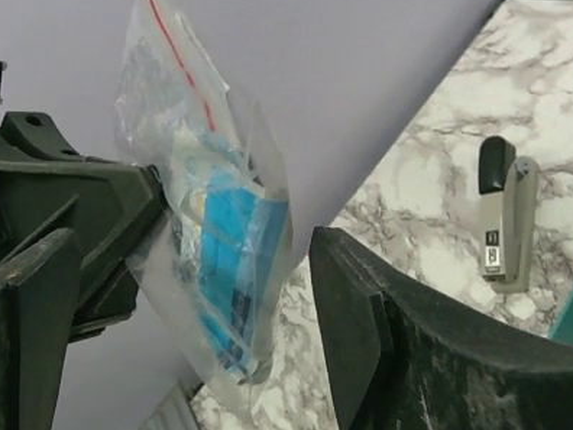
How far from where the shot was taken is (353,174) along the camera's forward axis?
2.682 ft

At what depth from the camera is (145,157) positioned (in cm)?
16.3

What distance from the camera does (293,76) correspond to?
0.721 meters

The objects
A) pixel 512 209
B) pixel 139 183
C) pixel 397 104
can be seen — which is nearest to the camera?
pixel 139 183

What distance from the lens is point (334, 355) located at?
12.7 cm

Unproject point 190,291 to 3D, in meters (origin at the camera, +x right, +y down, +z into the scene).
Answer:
(-0.027, 0.022, 0.162)

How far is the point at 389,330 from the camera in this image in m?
0.091

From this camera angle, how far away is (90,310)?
19.9cm

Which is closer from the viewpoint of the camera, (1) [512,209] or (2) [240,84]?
(1) [512,209]

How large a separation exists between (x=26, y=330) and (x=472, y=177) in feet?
2.041

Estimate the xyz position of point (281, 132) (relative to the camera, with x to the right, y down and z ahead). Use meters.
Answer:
(-0.007, -0.108, 0.744)

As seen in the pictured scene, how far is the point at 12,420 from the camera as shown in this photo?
3.76 inches

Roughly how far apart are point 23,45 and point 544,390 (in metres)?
0.632

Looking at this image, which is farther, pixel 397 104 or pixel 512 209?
pixel 397 104

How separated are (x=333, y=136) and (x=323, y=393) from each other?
0.328 metres

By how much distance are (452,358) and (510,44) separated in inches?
29.56

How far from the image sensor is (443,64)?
81.3 cm

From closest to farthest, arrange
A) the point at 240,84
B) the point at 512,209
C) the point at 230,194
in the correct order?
the point at 230,194
the point at 512,209
the point at 240,84

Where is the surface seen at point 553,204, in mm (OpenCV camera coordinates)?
(255, -11, 579)

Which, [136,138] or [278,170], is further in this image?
[136,138]

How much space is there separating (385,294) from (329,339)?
0.119 feet

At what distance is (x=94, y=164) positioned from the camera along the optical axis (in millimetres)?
176

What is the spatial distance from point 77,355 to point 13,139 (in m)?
0.590
